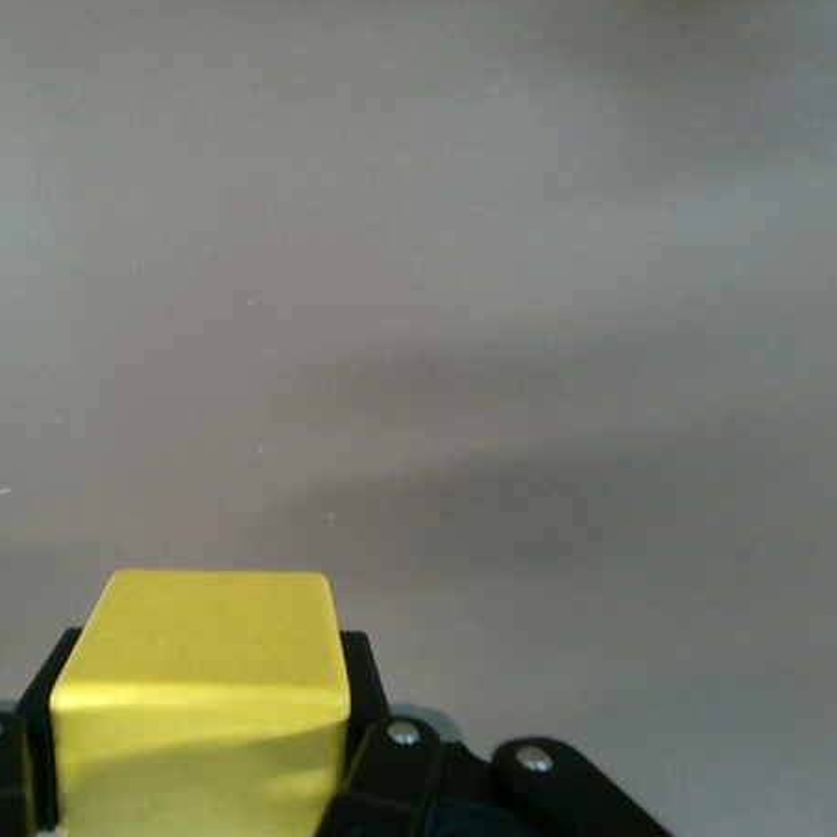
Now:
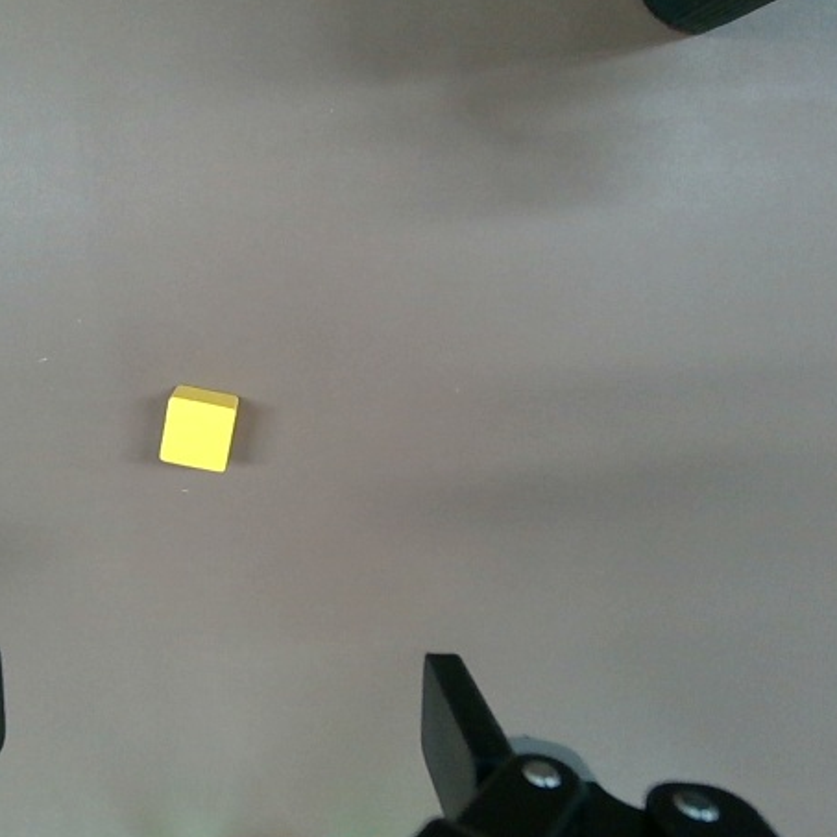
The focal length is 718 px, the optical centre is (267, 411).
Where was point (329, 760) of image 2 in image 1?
out of view
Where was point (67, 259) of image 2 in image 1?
[27, 318]
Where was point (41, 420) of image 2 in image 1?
[11, 589]
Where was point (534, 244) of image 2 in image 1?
[790, 211]
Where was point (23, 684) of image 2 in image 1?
out of view
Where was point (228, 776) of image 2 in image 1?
out of view
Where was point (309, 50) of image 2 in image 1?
out of view
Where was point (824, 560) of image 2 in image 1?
out of view
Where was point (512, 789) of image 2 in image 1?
on the gripper
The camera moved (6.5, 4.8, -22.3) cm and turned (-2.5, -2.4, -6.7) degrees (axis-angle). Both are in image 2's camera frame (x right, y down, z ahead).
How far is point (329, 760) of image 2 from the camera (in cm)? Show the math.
Match in image 1: out of view, so can't triangulate
Depth by eye ~ 64.0 cm
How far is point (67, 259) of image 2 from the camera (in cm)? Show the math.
Match in image 1: (27, 318)
Lens distortion: small
Corrected for the turn = (27, 318) rotated by (2.5, 2.4, 6.7) degrees = (72, 262)
Parallax in x = 72 - 67 = 5 px, too small to triangulate
Depth by eye ~ 54.0 cm
